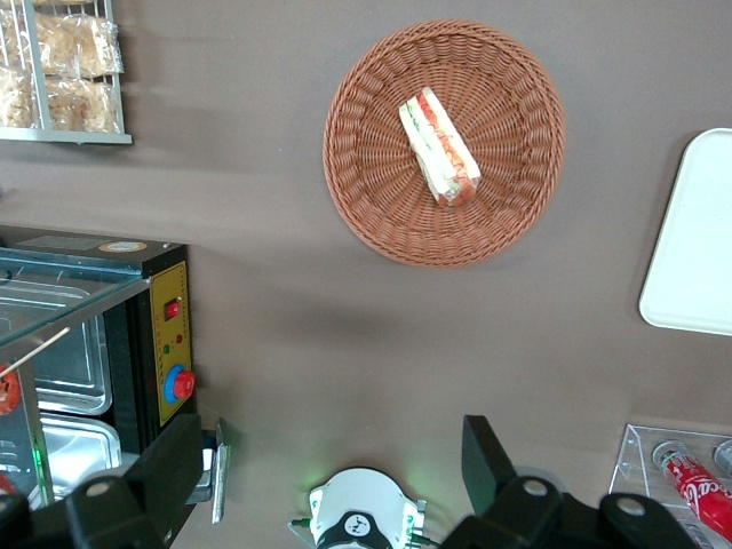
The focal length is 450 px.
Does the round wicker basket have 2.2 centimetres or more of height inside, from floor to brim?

Yes

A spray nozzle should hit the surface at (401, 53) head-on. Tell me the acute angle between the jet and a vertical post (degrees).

63

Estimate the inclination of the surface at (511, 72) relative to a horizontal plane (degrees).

63

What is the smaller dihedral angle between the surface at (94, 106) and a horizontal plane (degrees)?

12

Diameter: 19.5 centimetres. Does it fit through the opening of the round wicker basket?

Yes

